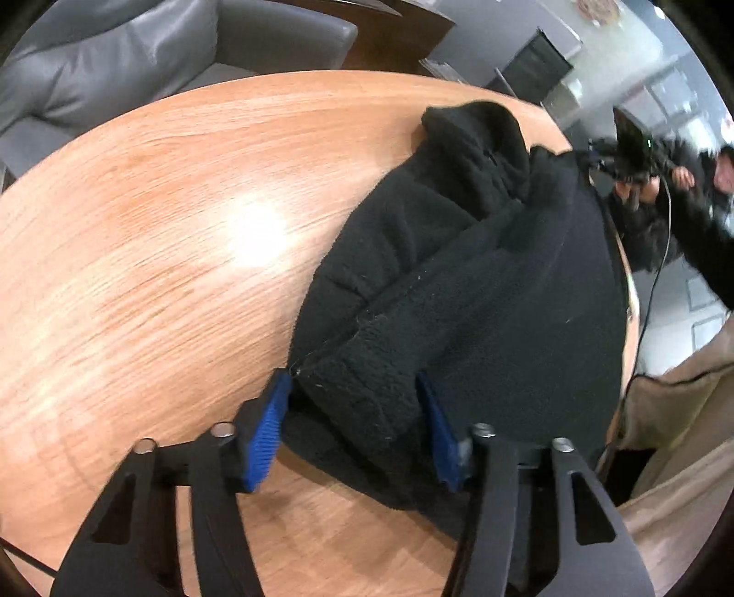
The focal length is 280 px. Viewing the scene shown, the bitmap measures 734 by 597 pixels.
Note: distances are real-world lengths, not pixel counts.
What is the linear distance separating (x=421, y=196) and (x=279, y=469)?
0.171 metres

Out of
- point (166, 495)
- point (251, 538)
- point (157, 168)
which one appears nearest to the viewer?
point (166, 495)

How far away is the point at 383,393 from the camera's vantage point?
10.4 centimetres

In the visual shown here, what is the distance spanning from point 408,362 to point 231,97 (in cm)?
20.1

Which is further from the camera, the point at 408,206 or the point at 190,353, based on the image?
the point at 408,206

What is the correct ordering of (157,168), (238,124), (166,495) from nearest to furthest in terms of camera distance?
(166,495) → (157,168) → (238,124)

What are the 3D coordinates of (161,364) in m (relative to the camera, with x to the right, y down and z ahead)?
(-0.084, 0.026, 0.100)

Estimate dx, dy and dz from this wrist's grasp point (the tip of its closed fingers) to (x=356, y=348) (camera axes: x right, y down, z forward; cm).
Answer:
(0.1, -1.7, -2.1)

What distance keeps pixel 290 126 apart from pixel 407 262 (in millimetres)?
117

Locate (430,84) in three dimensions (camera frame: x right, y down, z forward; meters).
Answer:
(0.088, -0.254, 0.247)

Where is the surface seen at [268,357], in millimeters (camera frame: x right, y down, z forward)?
(-38, 24, 121)

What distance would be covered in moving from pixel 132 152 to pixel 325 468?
0.199 meters

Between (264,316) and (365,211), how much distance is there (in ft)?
0.256

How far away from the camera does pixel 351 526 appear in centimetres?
11.4

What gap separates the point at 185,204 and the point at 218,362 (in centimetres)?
8.1

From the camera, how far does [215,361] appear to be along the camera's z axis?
111 millimetres

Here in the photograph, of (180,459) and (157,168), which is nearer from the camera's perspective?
(180,459)

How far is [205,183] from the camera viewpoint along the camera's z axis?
0.412 feet

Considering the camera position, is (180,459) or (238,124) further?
(238,124)

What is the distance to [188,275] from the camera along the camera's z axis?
0.113m

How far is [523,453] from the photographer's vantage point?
6.1 centimetres

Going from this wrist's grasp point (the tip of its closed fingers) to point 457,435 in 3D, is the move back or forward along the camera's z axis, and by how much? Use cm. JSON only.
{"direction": "back", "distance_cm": 6.2}

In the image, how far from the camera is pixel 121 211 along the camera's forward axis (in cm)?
10.3

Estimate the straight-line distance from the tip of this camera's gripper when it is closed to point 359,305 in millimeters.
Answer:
35

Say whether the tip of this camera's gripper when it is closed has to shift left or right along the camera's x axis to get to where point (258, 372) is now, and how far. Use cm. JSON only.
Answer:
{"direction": "left", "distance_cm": 4.2}

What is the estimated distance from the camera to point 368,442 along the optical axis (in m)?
0.102

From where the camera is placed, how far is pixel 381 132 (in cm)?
18.5
